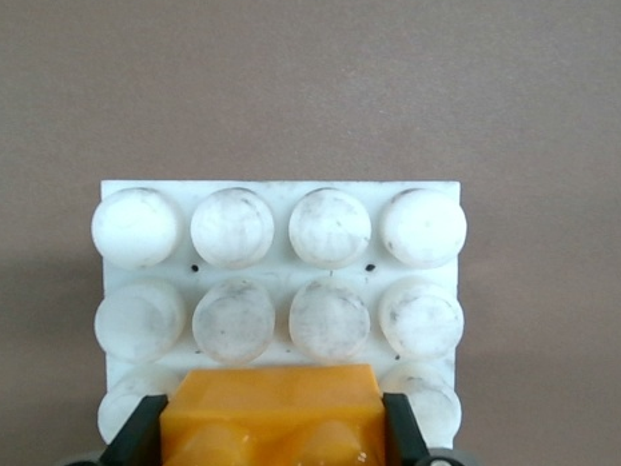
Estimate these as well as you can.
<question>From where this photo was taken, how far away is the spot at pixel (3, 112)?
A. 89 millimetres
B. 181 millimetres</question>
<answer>B</answer>
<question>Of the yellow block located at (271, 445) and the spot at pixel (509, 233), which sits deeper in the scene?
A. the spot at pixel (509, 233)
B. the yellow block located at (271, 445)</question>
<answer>A</answer>
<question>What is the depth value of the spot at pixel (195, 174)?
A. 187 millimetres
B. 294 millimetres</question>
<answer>A</answer>
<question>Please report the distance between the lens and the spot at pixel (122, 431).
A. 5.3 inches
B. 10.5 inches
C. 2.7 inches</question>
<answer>A</answer>
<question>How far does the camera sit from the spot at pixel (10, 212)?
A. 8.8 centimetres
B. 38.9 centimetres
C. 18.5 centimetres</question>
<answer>C</answer>
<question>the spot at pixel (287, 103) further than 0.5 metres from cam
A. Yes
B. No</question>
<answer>B</answer>
